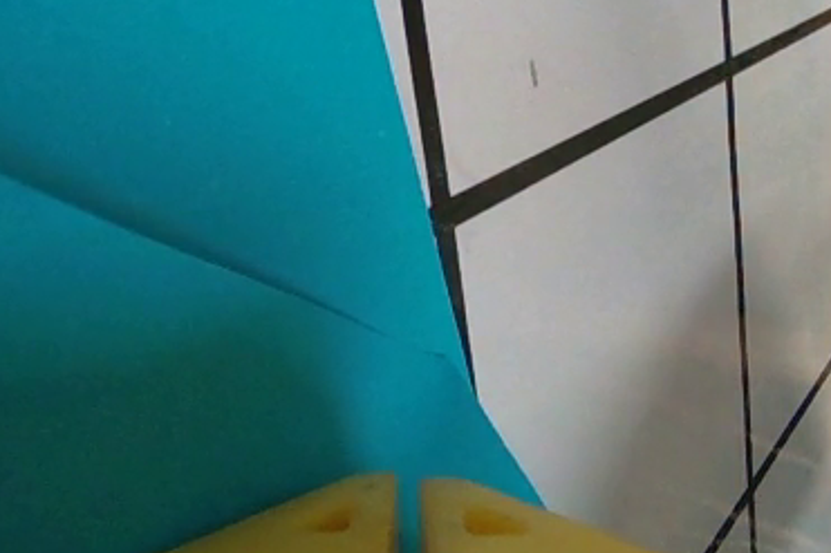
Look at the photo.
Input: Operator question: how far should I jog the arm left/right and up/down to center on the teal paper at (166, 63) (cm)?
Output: left: 2.1 and up: 4.9
